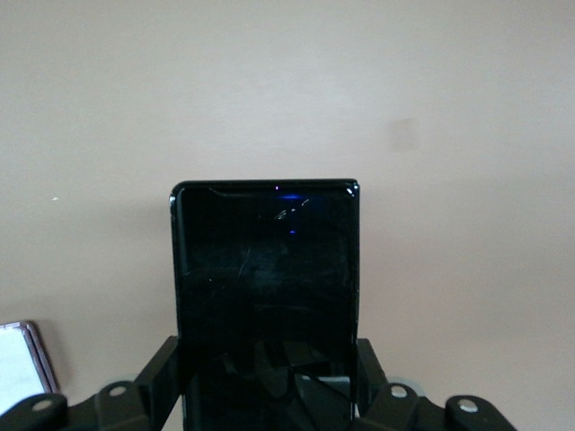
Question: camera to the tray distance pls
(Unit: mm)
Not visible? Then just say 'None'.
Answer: None

Question: How long would a straight line from the point at (443, 366) to the point at (207, 100) be? (Unit: mm)
Answer: around 356 mm

Question: Is there a long slim black phone in view? (yes/no)
Answer: yes

Question: Could you check if the pale lavender-white phone is closer to the camera than 480 mm? (yes/no)
Not visible? Then just say 'None'.
Answer: yes

Question: If I'm looking through this camera, how far away is the point at (276, 89)? (Unit: mm)
Answer: around 302 mm

